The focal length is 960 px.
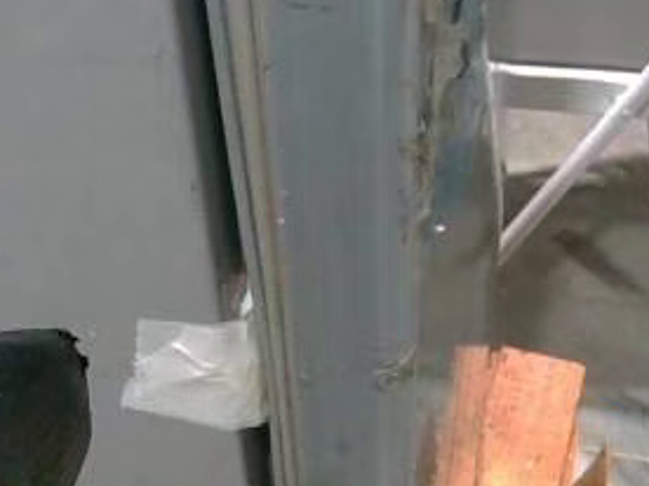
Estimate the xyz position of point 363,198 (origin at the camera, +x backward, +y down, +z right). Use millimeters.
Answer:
(-192, -9, 8)

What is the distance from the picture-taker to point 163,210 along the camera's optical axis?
0.667ft

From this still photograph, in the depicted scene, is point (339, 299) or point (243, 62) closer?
point (243, 62)

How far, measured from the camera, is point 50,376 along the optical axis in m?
0.090

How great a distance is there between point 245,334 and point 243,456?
0.150 ft

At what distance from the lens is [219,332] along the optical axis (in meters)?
0.224

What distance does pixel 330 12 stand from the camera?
170 mm

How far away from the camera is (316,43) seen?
6.83 inches

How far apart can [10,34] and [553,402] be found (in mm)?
731

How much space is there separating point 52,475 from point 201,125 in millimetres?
109

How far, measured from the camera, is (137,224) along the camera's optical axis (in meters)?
0.208

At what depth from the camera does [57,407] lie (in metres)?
0.090

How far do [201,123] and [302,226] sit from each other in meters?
0.029

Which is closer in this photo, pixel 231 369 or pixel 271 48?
pixel 271 48

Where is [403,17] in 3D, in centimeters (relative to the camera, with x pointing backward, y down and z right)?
(-17.2, -3.9, 1.4)

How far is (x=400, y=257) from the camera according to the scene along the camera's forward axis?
7.98 inches

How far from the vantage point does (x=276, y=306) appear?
214 mm

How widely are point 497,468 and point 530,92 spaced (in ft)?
1.173

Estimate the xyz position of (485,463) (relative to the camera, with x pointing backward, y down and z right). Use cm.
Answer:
(-78.6, 18.4, 13.4)

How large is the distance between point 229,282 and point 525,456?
63.5 centimetres
